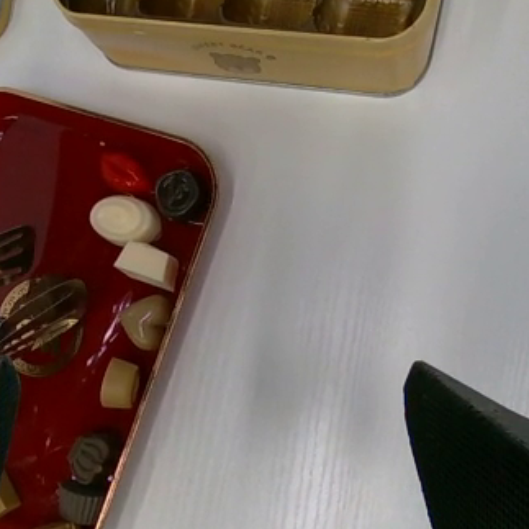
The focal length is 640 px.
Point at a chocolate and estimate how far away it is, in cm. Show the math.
Position in the image: (182, 200)
Edges: (156, 195), (208, 195)
Size in pixels = 208 - 156 = 52 px
Physical size ≈ 2.7 cm
Depth = focal length * physical size / size in pixels = 640 * 2.7 / 52 = 33.2 cm
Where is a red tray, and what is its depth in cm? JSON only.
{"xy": [23, 159], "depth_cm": 37.2}
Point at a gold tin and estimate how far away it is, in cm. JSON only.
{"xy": [354, 63], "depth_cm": 28.6}
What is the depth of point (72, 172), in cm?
36.1
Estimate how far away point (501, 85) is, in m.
0.300
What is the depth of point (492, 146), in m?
0.299
